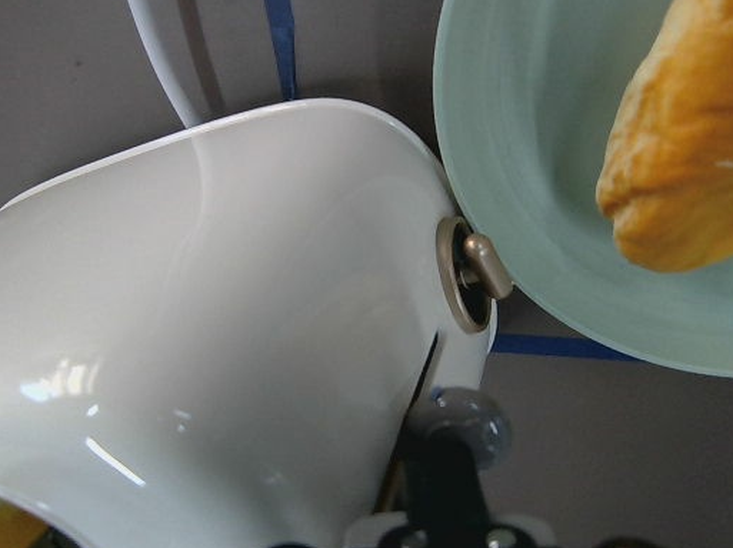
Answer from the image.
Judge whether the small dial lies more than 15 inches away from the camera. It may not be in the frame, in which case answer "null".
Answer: no
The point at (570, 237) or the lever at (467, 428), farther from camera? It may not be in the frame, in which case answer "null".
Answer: the point at (570, 237)
